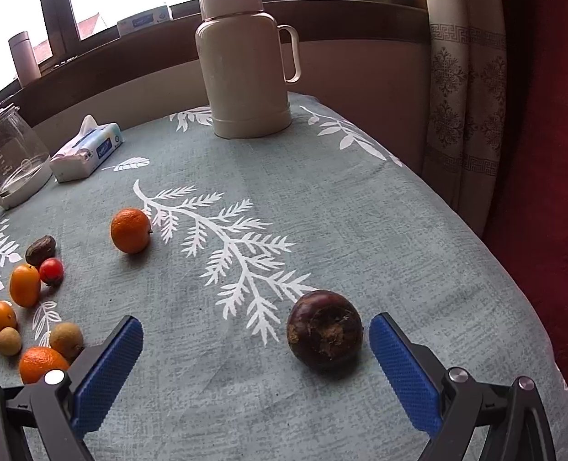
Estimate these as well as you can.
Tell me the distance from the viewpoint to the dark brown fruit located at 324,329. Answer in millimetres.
About 136 millimetres
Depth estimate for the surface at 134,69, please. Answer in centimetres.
About 50.6 centimetres
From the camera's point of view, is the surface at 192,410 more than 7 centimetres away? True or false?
True
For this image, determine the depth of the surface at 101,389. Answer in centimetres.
About 6.5 centimetres
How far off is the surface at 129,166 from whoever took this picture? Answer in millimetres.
About 361 millimetres
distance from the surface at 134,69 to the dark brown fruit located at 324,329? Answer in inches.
About 26.3 inches
